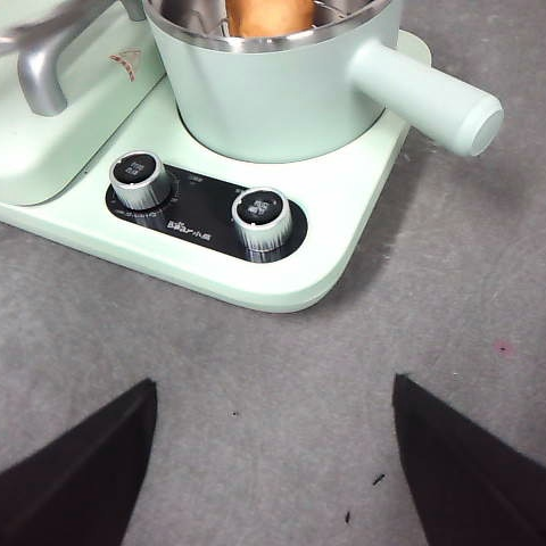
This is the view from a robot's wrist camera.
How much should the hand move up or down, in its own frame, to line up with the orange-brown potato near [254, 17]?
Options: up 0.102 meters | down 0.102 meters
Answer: up 0.102 meters
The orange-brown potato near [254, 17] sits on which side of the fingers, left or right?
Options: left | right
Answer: left
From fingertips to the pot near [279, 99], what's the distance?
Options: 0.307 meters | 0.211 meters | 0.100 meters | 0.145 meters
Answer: 0.211 meters
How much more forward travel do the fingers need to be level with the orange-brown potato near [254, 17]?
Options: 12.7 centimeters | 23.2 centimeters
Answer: 23.2 centimeters
